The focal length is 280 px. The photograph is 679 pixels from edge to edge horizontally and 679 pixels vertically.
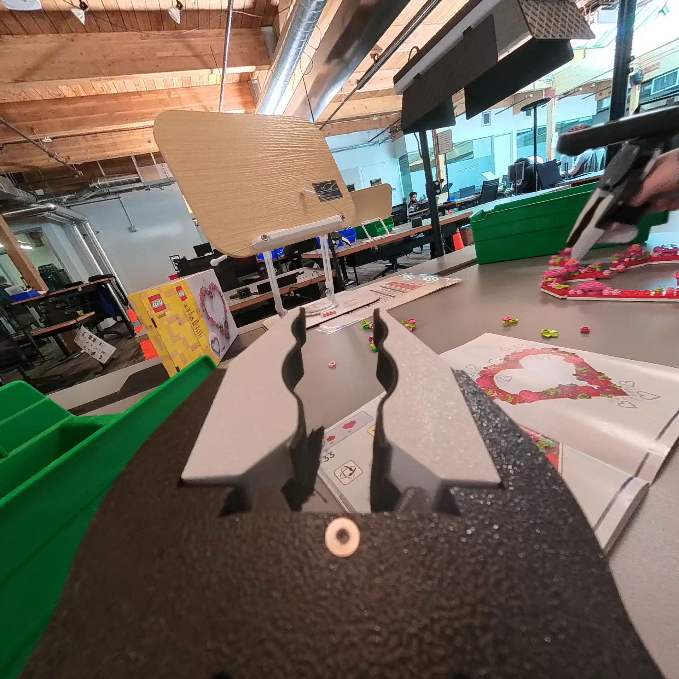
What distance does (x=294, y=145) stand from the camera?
55.9cm

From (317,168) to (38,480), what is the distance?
24.90 inches

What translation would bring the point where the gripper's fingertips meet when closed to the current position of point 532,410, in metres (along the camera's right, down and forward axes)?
(0.139, 0.066, 0.054)

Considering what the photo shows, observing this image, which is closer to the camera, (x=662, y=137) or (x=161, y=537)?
(x=161, y=537)

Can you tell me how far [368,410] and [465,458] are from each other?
19.2cm

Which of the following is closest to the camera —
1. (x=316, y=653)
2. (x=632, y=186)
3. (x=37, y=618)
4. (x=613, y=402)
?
(x=316, y=653)

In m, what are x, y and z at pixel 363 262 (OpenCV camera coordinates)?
(0.164, -0.540, 1.990)

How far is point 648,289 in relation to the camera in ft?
1.099

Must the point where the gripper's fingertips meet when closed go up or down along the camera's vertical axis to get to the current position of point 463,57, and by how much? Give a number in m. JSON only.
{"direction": "up", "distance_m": 0.473}

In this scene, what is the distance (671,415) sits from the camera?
0.176m

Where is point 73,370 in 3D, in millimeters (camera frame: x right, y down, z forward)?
(-3437, 405, 3685)

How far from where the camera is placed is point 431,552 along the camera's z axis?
0.048 meters

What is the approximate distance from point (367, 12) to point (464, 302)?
3.571 m

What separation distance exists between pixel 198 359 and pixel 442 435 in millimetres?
160

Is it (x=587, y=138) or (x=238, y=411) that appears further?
(x=587, y=138)

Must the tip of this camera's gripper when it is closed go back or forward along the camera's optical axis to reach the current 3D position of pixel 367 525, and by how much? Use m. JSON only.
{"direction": "back", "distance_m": 0.101}

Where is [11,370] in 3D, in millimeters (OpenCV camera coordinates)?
(-3637, 343, 3162)

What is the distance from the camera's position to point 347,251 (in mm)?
1841

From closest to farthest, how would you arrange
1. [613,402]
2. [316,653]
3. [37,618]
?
[316,653] → [37,618] → [613,402]

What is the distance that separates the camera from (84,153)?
499.2 centimetres

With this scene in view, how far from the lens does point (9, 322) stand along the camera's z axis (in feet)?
11.755

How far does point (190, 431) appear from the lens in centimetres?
7.2

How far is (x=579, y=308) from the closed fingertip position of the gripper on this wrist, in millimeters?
336

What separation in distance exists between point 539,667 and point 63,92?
6.293 m

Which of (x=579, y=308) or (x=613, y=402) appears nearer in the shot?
(x=613, y=402)

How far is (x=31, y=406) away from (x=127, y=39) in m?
4.962

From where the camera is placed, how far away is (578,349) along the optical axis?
0.865 ft
